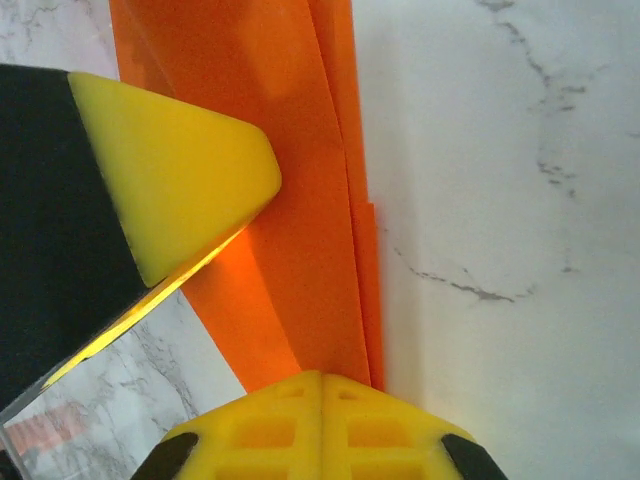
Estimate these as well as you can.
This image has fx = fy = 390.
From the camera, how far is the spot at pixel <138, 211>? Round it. It's roughly 6 cm from the lens.
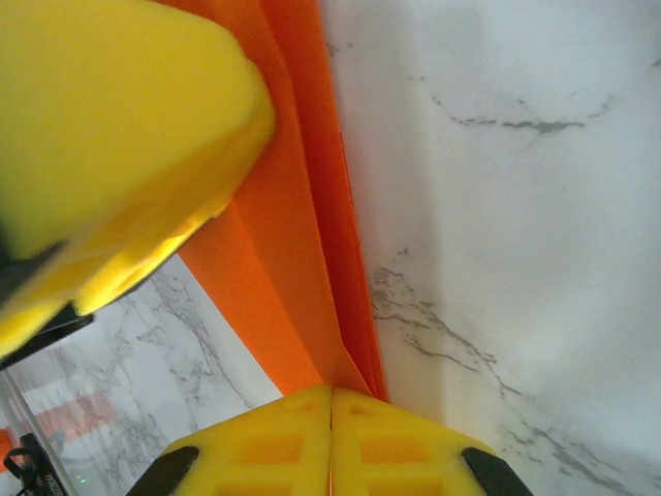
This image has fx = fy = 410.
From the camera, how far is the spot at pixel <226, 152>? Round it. It's roughly 7 cm from the lens.
